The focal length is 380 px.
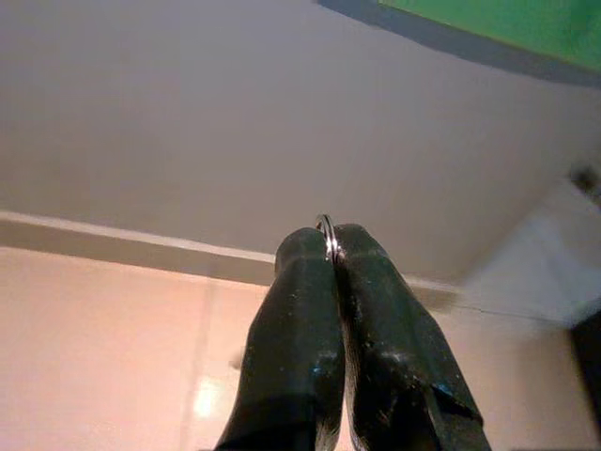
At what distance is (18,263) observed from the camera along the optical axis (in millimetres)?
866

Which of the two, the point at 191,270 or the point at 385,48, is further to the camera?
the point at 191,270

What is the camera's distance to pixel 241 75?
568mm

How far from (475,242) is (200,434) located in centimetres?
67.7

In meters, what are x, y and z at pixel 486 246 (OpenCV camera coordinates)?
(0.404, 0.056, 0.822)

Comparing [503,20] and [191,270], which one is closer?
[503,20]

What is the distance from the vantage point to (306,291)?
66 mm

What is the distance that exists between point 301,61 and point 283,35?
4.4cm

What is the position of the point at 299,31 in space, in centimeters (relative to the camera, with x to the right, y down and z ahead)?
(-0.2, -25.8, 51.6)

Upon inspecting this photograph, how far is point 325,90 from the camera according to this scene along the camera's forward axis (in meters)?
0.57

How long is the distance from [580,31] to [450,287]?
1.892 feet

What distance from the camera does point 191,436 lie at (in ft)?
2.33

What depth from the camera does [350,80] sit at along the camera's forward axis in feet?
1.84

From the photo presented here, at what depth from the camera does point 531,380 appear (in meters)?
0.89

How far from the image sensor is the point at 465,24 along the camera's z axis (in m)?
0.49

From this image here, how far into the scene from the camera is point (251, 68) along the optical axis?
0.56 m

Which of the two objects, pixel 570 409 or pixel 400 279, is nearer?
pixel 400 279

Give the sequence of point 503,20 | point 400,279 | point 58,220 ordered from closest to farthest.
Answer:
point 400,279 → point 503,20 → point 58,220

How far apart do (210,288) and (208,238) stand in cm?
13.4

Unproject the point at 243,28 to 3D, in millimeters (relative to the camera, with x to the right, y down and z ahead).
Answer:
(-78, -263, 519)

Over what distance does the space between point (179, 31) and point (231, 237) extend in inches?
17.28

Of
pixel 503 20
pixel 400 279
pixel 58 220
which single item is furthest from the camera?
pixel 58 220

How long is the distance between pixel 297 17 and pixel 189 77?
0.619 feet
